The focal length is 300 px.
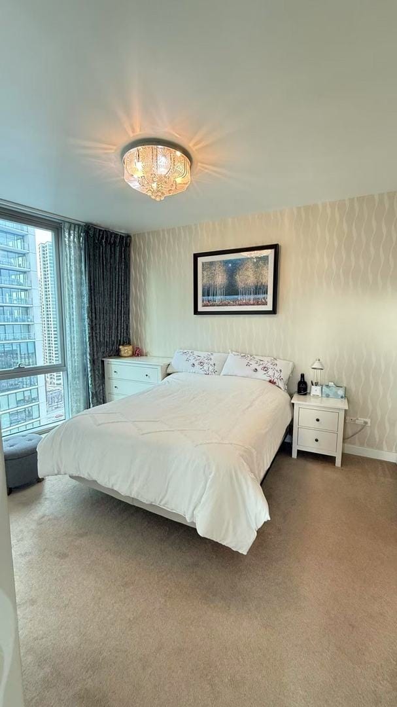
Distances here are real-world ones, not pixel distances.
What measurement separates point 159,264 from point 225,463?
3.04 metres

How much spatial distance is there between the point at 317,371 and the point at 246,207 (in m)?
1.87

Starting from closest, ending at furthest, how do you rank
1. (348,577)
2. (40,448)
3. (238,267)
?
(348,577) → (40,448) → (238,267)

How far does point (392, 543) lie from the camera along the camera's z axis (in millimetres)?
1834

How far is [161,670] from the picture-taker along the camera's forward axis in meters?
1.18

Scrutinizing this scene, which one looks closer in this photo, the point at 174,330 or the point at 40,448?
the point at 40,448

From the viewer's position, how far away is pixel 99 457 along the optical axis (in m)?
1.87

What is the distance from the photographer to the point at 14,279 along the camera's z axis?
321 centimetres

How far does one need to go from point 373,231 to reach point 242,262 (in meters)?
1.29

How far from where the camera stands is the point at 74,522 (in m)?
2.02

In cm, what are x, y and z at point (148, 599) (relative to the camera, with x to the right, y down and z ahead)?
(-25, 123, 148)

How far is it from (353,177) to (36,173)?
2.53 meters

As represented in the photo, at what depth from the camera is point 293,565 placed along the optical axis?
1.67 metres

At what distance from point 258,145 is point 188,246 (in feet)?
6.04

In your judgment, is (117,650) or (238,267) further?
(238,267)

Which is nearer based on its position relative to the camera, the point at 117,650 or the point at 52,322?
the point at 117,650

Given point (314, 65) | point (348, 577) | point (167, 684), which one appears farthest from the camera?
point (348, 577)

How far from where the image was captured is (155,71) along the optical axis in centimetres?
138

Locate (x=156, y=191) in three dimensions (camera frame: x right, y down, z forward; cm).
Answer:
(-29, -113, 207)

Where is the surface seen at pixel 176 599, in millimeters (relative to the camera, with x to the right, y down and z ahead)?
(-111, 1228, 1480)

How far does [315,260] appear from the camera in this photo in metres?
3.04

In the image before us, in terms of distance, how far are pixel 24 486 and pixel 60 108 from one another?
271 centimetres

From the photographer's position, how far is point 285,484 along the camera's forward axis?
2492mm
